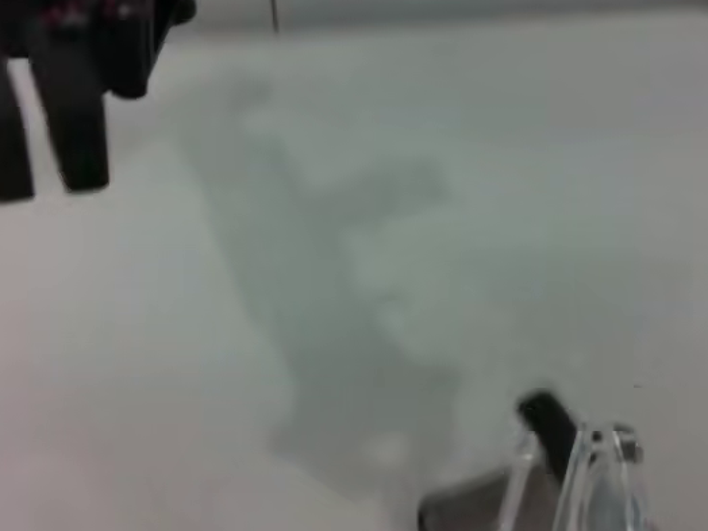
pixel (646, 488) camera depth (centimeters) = 36.1
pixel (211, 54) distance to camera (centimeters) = 65.7
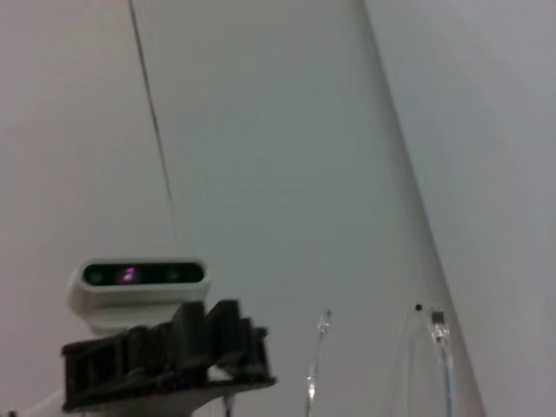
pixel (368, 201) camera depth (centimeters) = 75.4
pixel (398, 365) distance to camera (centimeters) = 72.7
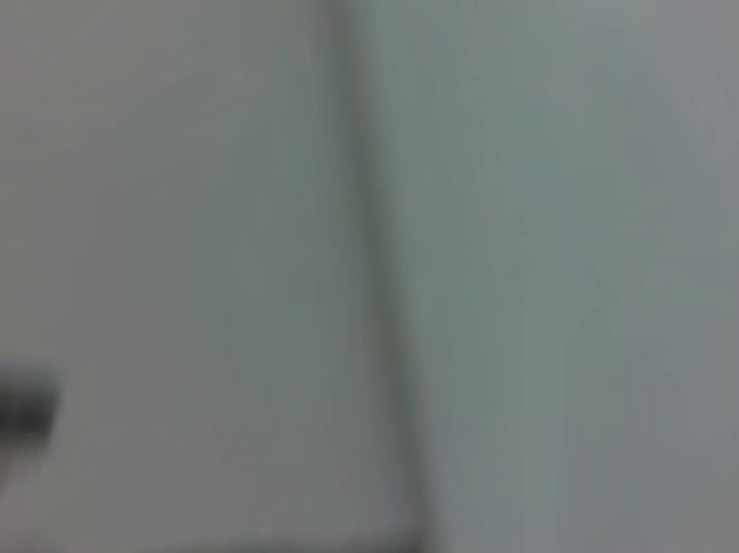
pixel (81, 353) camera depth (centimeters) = 73.0
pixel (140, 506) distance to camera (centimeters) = 74.6
